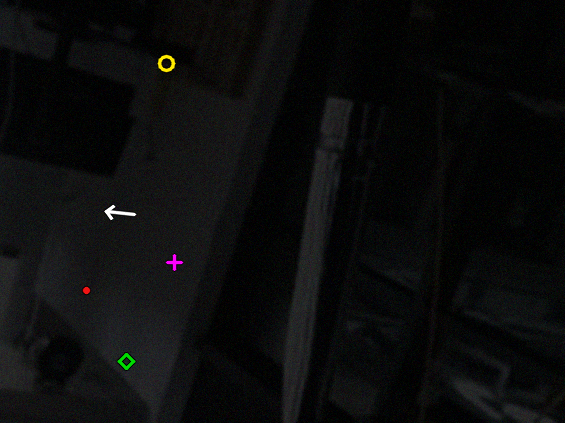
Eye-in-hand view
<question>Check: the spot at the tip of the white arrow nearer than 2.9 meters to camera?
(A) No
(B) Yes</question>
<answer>A</answer>
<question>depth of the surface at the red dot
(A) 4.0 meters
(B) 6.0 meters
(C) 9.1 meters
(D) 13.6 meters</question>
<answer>B</answer>
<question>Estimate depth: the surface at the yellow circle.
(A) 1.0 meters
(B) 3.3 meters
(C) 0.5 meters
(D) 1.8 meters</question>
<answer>B</answer>
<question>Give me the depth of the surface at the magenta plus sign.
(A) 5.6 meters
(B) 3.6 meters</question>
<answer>A</answer>
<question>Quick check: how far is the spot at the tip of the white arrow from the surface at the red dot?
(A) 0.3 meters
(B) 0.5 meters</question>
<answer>B</answer>
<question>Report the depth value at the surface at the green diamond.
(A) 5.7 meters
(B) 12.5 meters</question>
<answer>A</answer>
